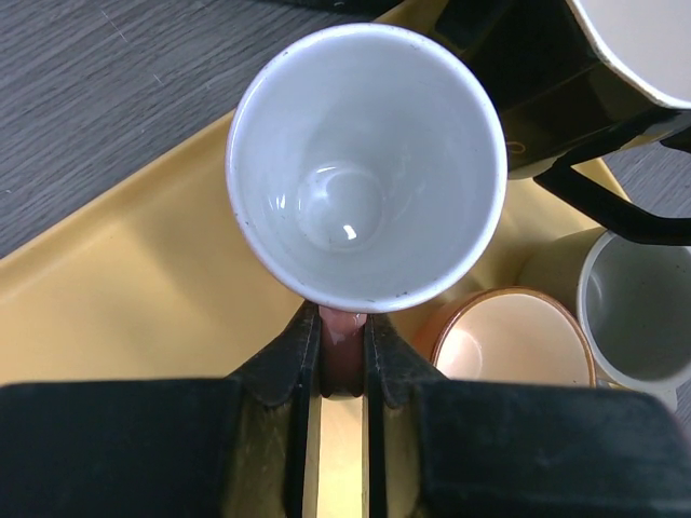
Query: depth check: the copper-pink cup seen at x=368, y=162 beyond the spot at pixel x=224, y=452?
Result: Yes
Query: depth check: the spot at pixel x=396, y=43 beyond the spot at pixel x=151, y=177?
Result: No
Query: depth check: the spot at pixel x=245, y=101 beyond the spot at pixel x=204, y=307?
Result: No
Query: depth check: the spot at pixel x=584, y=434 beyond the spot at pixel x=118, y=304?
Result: No
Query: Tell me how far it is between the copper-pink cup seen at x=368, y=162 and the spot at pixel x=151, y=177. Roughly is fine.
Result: 9 centimetres
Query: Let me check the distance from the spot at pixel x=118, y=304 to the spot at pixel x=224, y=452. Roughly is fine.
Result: 15 centimetres
